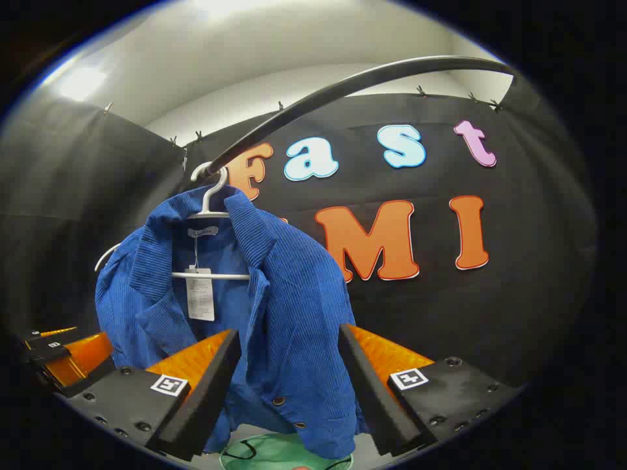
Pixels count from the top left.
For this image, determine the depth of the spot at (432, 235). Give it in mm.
Maybe 693 mm.
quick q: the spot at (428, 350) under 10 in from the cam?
nope
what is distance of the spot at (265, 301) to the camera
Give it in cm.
Depth: 22.3 cm.
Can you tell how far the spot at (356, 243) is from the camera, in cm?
Maybe 77.4 cm.
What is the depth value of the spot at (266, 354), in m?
That's 0.226 m.
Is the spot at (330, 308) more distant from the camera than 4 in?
yep
